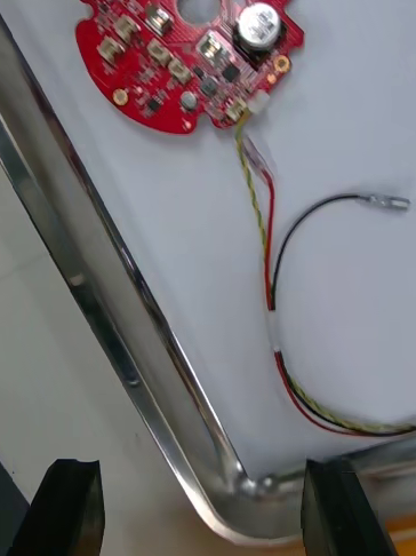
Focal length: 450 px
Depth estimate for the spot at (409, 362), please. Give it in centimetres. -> ~22.7 centimetres
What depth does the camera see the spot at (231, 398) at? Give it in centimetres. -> ~25.1 centimetres
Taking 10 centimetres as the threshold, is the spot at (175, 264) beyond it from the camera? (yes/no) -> yes
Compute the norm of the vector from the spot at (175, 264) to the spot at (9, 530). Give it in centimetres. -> ~23.1 centimetres
